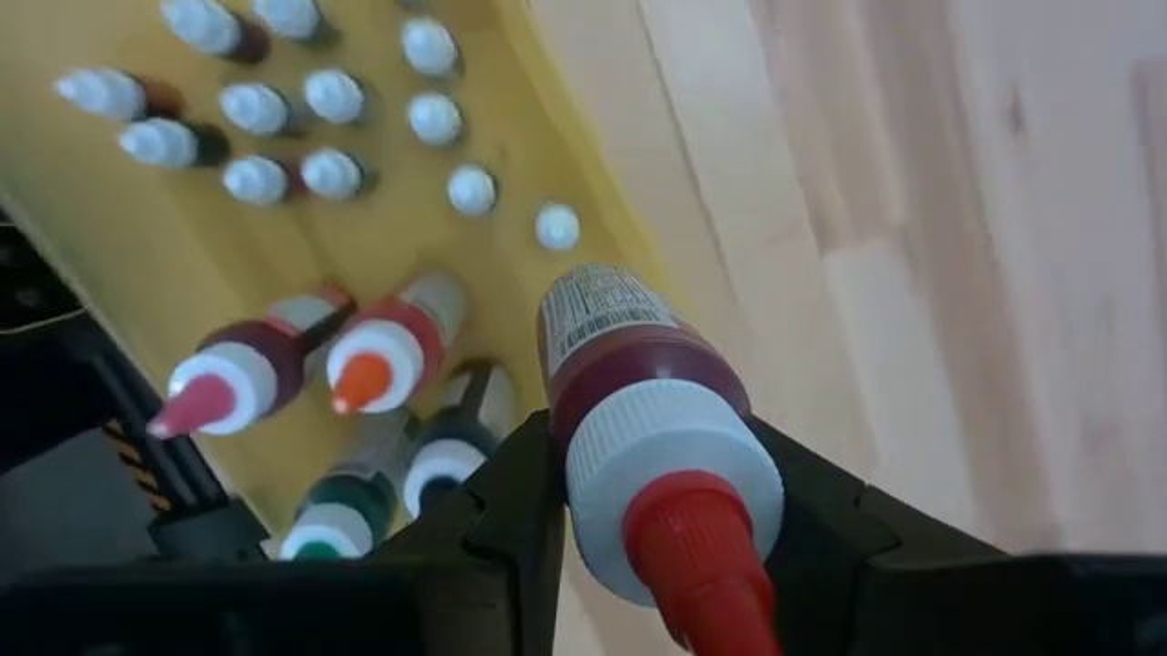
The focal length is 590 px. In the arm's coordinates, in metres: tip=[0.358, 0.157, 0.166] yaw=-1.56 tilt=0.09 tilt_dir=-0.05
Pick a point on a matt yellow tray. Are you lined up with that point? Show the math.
Matt yellow tray: at (110, 237)
Going straight down, the gripper lands at: (641, 431)
Offset right in the picture ≈ -0.227 m
Offset up in the picture ≈ 0.016 m
Picture right, in the arm's axes = (cos(yaw), sin(yaw)) = (cos(-1.56), sin(-1.56)) = (0.011, -1.000)
Picture up, in the arm's axes = (-sin(yaw), cos(yaw)) = (1.000, 0.011)
Move = offset right × picture right + offset up × picture up = -0.227 × (0.011, -1.000) + 0.016 × (1.000, 0.011) = (0.014, 0.227) m
Target = tip + move = (0.358, 0.157) + (0.014, 0.227) = (0.372, 0.384) m
Distance to move = √(0.014² + 0.227²) = 0.227 m
Lined up (within 0.02 m)? 0.227 ≥ 0.02, so no
